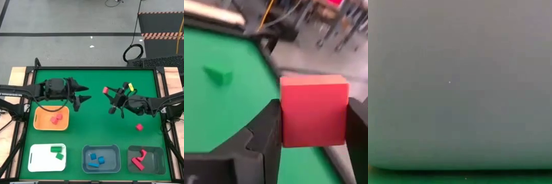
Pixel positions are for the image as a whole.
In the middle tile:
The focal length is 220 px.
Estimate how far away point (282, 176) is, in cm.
35.0
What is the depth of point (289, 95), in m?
0.09
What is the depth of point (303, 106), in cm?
9.5
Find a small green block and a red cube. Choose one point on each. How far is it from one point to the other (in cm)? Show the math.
Small green block: pixel (218, 74), depth ≈ 44.2 cm
Red cube: pixel (315, 110), depth ≈ 9.6 cm
Gap across the image ≈ 15.3 cm
Depth gap = 44.2 - 9.6 = 34.6 cm
Distance = sqrt(gap across the image^2 + depth gap^2) = sqrt(15.3^2 + 34.6^2) = 37.8 cm
